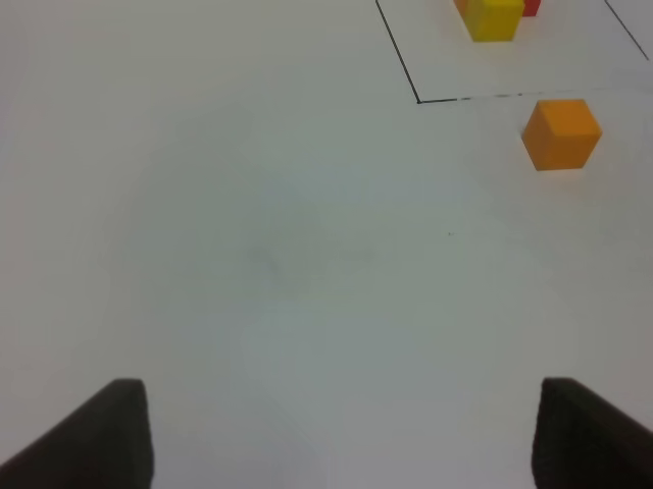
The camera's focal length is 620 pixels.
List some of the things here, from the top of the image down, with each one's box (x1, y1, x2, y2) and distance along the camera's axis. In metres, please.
1. yellow cube: [464, 0, 524, 42], 0.573 m
2. orange cube: [522, 100, 602, 171], 0.464 m

